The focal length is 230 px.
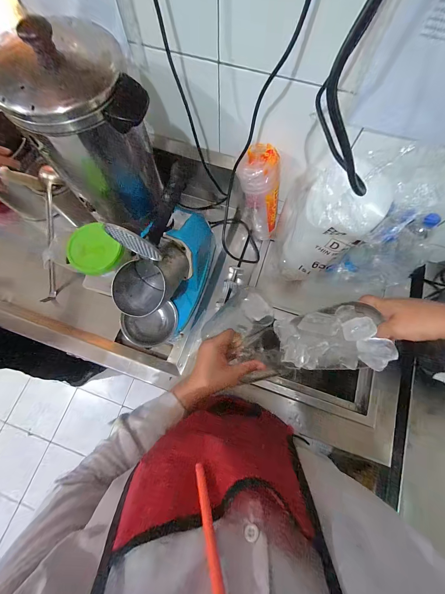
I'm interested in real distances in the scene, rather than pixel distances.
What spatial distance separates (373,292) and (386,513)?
1.910ft

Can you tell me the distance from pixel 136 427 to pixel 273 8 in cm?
69.7

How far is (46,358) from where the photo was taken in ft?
3.434

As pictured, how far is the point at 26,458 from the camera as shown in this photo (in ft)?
4.279

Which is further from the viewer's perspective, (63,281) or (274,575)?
(63,281)

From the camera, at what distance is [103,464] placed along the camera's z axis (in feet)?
1.134

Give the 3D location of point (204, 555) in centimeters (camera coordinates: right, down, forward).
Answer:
(-1.3, 18.7, 16.8)

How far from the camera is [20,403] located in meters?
1.372

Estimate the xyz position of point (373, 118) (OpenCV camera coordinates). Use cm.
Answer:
(28.2, -33.3, 43.2)

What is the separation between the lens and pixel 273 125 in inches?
20.04

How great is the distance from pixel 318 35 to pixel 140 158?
0.384m

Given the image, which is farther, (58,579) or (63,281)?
(63,281)

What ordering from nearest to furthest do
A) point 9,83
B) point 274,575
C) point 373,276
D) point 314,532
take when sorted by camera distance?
point 274,575 → point 314,532 → point 9,83 → point 373,276

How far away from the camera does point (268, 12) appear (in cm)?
37.2

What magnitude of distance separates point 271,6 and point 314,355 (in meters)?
0.566

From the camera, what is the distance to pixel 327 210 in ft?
1.269

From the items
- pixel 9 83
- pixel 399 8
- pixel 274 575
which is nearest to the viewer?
pixel 274 575

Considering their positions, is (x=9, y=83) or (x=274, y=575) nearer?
(x=274, y=575)

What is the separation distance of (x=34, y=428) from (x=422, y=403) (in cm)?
183.3

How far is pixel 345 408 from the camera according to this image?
594 millimetres

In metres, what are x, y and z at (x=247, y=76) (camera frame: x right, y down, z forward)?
(0.047, -0.423, 0.444)

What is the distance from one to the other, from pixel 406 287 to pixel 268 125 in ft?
1.889

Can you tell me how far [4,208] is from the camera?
782mm
